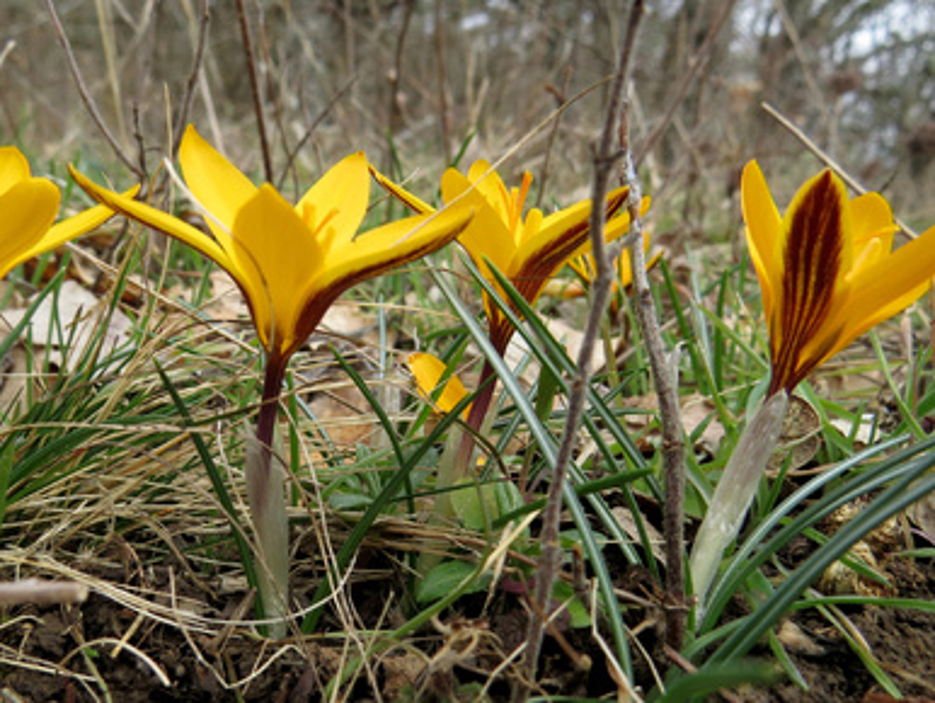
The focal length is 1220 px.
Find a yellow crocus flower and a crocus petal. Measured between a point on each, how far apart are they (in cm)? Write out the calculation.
Yellow crocus flower: at (284, 287), depth ≈ 17.4 cm
Crocus petal: at (807, 277), depth ≈ 17.9 cm
Gap across the image ≈ 7.6 cm
Depth gap = 17.9 - 17.4 = 0.5 cm
Total distance = √(gap across the image² + depth gap²) = √(7.6² + 0.5²) = 7.6 cm
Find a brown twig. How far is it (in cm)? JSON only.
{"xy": [664, 406], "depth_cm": 18.2}
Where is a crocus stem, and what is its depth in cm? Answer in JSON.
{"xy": [270, 505], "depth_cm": 18.9}
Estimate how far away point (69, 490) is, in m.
0.232
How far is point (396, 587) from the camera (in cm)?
21.7
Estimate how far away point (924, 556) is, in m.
0.231
